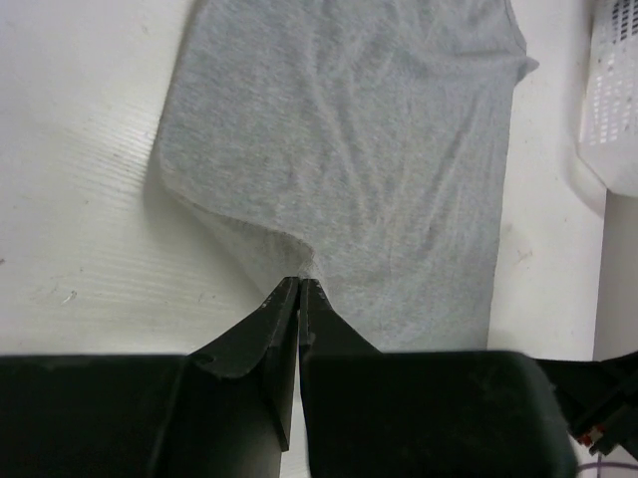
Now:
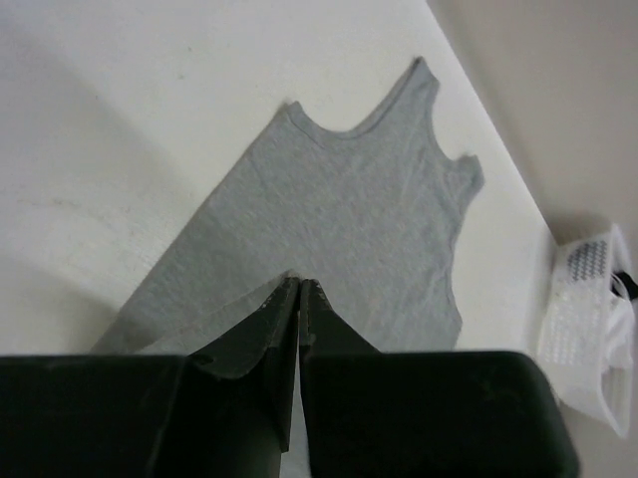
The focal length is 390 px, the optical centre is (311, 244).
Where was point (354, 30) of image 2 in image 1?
out of view
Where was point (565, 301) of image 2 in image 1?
[611, 66]
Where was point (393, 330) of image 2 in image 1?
[395, 125]
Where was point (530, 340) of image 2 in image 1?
[570, 125]
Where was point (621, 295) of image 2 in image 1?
out of view
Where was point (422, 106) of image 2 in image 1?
out of view
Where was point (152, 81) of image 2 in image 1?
out of view
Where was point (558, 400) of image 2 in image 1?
[605, 192]
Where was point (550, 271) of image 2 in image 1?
[588, 35]
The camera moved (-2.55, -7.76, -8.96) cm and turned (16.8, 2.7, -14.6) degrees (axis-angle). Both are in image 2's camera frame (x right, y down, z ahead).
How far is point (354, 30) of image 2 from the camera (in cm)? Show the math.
In image 1: out of view, so can't triangulate
Depth by eye ~ 41.1 cm
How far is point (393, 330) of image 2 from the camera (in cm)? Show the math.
In image 1: (395, 125)
Lens distortion: small
With the camera's turn undone = (395, 125) rotated by (-16.8, -2.7, 14.6) degrees = (385, 264)
Shift in y = 264 - 330 = -66 px
Pixels from centre = 264 - 244 = 20 px
Depth = (focal length * move down - pixels from centre * move ahead) / shift = (390 * (-7.76) - 20 * (-8.96)) / (-66) = (-3026.4 - (-179.2)) / (-66) = -2847.2 / (-66) = 43.1 cm
